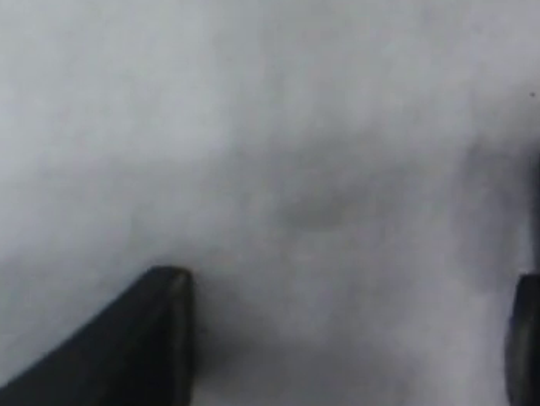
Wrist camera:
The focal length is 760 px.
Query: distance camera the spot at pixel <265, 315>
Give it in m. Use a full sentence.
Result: The estimated depth of the spot at pixel <265, 315> from the camera is 0.125 metres.
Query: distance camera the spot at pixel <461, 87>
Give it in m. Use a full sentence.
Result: The estimated depth of the spot at pixel <461, 87> from the camera is 0.120 metres.
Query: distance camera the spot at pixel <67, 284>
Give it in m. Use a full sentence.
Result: The estimated depth of the spot at pixel <67, 284> from the camera is 0.117 metres.
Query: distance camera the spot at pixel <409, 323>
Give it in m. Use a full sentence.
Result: The estimated depth of the spot at pixel <409, 323> from the camera is 0.131 metres.
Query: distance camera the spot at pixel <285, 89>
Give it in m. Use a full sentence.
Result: The estimated depth of the spot at pixel <285, 89> from the camera is 0.114 metres.
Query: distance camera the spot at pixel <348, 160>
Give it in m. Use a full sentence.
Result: The estimated depth of the spot at pixel <348, 160> from the camera is 0.120 metres.
